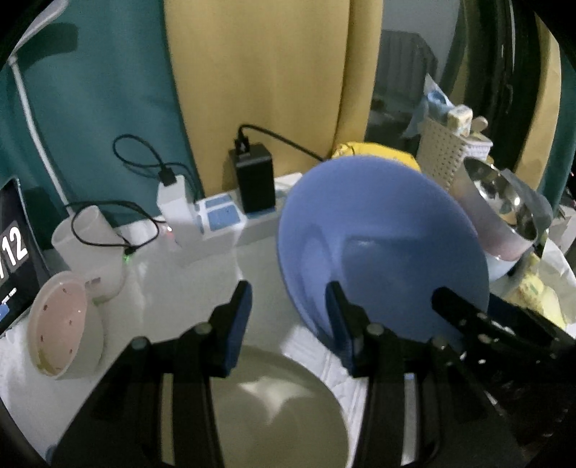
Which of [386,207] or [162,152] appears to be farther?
[162,152]

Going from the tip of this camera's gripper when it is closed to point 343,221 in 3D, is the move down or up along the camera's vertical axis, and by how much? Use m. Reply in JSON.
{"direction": "up", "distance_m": 0.045}

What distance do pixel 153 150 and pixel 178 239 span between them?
3.60 inches

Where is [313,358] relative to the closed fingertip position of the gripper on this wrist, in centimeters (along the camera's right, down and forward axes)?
(2.2, 6.7, 2.7)

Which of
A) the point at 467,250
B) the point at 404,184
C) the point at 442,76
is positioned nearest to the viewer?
the point at 467,250

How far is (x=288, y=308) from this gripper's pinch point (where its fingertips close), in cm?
6.9

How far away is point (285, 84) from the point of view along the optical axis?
19.1 cm

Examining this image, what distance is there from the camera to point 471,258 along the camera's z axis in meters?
0.137

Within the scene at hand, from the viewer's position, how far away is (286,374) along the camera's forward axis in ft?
0.341

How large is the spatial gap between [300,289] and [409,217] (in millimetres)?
129

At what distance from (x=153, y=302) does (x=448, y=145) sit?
413mm

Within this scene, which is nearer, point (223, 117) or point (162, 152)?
point (223, 117)

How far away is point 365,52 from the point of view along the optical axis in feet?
0.561

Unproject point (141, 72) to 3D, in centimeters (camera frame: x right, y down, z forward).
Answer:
(-15.9, -17.5, 15.5)

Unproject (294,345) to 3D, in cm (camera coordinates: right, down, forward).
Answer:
(0.7, 9.4, 16.7)

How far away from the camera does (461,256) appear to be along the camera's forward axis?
0.477ft

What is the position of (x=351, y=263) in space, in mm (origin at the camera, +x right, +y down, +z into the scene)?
(60, 28, 195)

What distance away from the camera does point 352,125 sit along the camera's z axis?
0.254 meters

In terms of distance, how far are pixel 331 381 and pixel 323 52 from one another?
0.302 meters

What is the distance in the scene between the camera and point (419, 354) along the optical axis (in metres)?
0.065

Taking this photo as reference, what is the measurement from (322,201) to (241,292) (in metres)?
0.102

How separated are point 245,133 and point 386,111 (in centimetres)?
53.4

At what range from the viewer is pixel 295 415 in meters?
0.116

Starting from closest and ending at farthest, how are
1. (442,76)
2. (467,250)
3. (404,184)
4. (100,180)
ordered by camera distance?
(467,250) → (404,184) → (100,180) → (442,76)

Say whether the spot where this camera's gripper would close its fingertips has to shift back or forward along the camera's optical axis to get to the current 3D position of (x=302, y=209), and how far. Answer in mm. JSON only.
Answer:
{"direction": "forward", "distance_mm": 27}

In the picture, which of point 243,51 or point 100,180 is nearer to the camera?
point 243,51

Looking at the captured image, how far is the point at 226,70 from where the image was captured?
0.533ft
